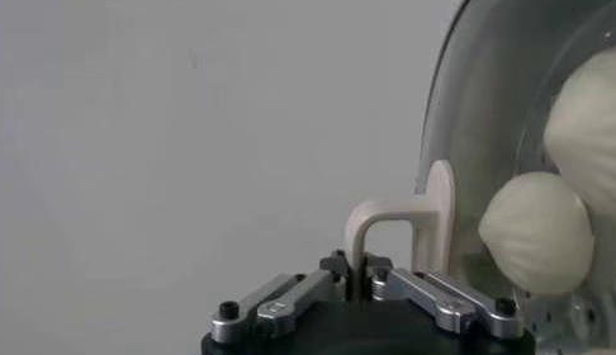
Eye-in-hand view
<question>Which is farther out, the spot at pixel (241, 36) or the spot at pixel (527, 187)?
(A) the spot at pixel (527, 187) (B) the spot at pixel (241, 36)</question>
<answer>B</answer>
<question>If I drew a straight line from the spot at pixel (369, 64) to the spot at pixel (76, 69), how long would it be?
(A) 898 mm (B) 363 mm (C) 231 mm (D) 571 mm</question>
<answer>B</answer>
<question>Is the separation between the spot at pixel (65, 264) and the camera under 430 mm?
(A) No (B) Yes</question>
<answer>A</answer>
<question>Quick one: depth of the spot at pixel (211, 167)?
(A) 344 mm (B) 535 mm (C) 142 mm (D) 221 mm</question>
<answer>B</answer>
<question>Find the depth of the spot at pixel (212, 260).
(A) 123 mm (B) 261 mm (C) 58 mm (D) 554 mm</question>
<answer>D</answer>
